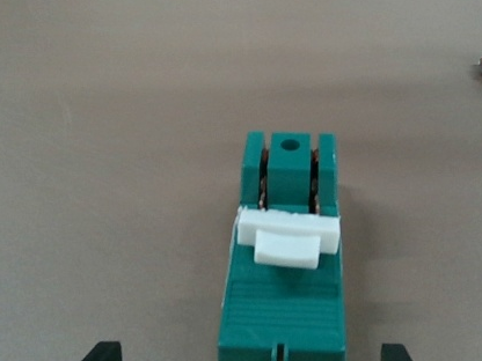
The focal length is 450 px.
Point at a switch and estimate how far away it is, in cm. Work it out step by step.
Position in the image: (284, 277)
Opposite edges: (228, 261), (342, 261)
Size in pixels = 342 - 228 = 114 px
Real size ≈ 4.3 cm
Distance from the camera = focal length * real size / size in pixels = 450 * 4.3 / 114 = 17.0 cm
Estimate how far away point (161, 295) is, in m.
0.20
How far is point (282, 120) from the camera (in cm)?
30.1
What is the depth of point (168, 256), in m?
0.21
